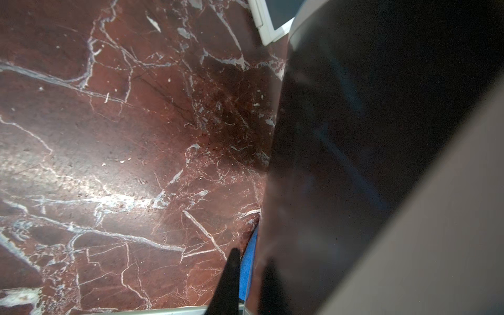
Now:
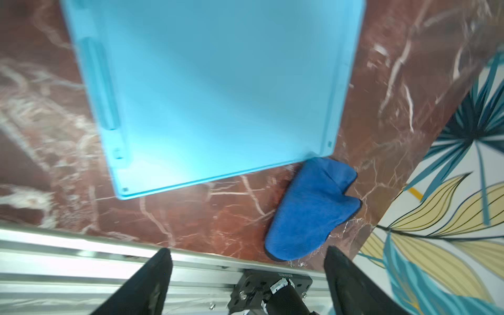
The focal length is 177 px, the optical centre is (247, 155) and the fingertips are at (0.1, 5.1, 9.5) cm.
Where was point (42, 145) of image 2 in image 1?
[36, 252]
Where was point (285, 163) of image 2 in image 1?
[245, 218]
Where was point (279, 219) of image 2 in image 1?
[244, 267]
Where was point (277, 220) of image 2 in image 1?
[243, 268]
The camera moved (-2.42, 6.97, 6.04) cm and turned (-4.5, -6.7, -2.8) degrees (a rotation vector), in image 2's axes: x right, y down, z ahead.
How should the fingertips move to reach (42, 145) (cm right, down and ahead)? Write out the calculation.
Match in image 1: (36, 252)
Lens distortion: small, but non-square pixels can throw off triangulation
Depth ≈ 13.7 cm
Right of the camera = (x − centre x) × depth ÷ focal length = (42 − 247) × 13.7 ÷ 177 = -15.9 cm
Down from the camera = (y − centre y) × depth ÷ focal length = (145 − 155) × 13.7 ÷ 177 = -0.8 cm
Offset = (right, down, depth) − fingertips = (-15.9, -0.8, 13.7) − (0.1, 5.1, 9.5) = (-16.0, -5.9, 4.2) cm
Between the fingers? no
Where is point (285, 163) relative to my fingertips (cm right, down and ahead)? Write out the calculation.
Match in image 1: (245, 218)
Lens distortion: small, but non-square pixels can throw off triangulation
Depth ≈ 25.6 cm
Right of the camera = (x − centre x) × depth ÷ focal length = (285 − 247) × 25.6 ÷ 177 = 5.5 cm
Down from the camera = (y − centre y) × depth ÷ focal length = (163 − 155) × 25.6 ÷ 177 = 1.2 cm
Offset = (right, down, depth) − fingertips = (5.5, 1.2, 25.6) − (0.1, 5.1, 9.5) = (5.4, -3.9, 16.1) cm
Between the fingers? no
